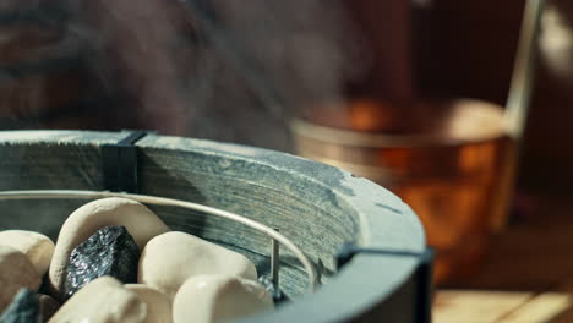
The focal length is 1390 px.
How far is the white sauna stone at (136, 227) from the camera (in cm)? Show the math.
Opposite edges: (49, 283), (161, 220)
Actual size ≈ 9.5 cm
Size in pixels = sqrt((161 - 49)^2 + (283 - 220)^2) = 129 px
Distance from the camera = focal length * actual size / size in pixels = 1390 * 9.5 / 129 = 102.4 cm
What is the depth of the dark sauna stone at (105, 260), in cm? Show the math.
Opposite edges: (66, 262), (138, 262)
Actual size ≈ 5.2 cm
Size in pixels = 138 - 66 = 72 px
Distance from the camera = focal length * actual size / size in pixels = 1390 * 5.2 / 72 = 100.4 cm
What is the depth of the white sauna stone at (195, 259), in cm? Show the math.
Opposite edges: (138, 282), (250, 259)
Actual size ≈ 8.2 cm
Size in pixels = sqrt((250 - 138)^2 + (282 - 259)^2) = 114 px
Distance from the camera = focal length * actual size / size in pixels = 1390 * 8.2 / 114 = 100.0 cm
